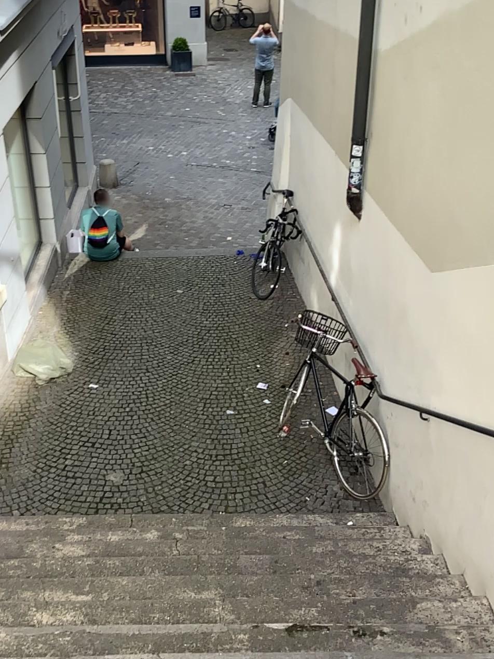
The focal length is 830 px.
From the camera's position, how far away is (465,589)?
433cm

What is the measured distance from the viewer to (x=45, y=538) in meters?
4.92

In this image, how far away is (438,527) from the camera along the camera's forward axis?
15.7 feet

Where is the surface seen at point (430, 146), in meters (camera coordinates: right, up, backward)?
(1.06, 1.06, -4.84)

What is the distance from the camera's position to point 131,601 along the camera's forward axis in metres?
4.01

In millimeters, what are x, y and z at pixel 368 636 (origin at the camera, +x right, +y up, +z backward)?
(527, -1333, -3586)

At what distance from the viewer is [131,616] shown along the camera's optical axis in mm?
3813

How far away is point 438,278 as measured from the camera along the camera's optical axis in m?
4.77

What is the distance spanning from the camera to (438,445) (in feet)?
15.6

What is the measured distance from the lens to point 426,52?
15.8 feet

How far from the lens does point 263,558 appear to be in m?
4.65
